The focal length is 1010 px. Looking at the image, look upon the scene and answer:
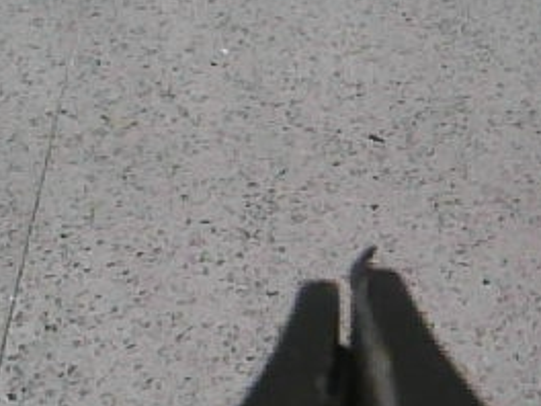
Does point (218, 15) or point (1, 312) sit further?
point (218, 15)

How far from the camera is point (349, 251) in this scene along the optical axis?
13.58 inches

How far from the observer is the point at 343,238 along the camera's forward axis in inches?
13.71

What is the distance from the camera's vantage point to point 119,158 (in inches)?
14.99

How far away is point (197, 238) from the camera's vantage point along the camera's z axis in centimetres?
35.3

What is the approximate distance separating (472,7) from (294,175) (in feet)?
0.398

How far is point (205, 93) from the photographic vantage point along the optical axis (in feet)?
1.315

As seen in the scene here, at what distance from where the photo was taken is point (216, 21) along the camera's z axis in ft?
1.408

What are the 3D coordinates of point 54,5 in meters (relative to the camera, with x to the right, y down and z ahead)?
(-0.095, -0.087, 0.444)

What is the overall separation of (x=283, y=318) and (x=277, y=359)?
0.772 ft

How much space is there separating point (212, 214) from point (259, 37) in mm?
96

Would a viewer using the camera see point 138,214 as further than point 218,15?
No

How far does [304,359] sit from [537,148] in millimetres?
292

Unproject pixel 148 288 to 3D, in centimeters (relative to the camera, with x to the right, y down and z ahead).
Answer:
(-4.0, 2.7, 34.2)

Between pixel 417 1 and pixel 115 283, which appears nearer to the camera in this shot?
pixel 115 283

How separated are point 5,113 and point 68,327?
4.21 inches

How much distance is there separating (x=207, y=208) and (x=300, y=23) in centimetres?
10.6

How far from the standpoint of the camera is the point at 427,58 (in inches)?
15.93

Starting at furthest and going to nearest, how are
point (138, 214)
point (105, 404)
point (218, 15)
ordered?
point (218, 15)
point (138, 214)
point (105, 404)

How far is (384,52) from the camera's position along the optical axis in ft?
1.343

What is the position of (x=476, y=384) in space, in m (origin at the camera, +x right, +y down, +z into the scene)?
(0.062, 0.054, 0.310)

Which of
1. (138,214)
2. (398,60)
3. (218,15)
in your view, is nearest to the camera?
(138,214)

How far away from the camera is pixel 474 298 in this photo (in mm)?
329
